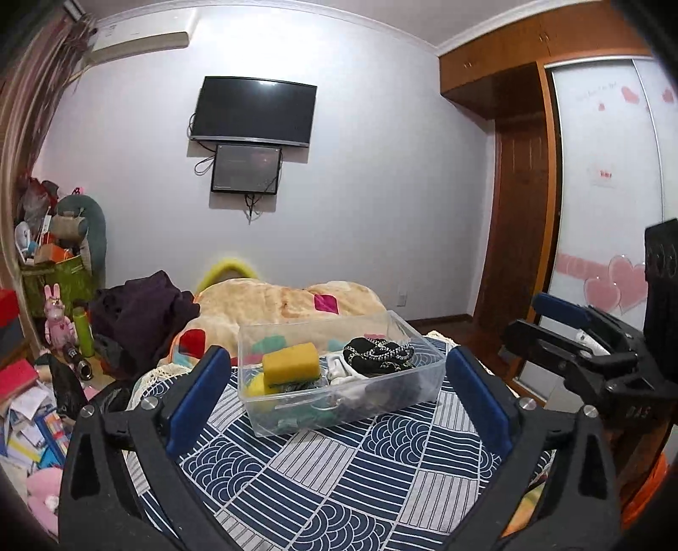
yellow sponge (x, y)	(291, 363)
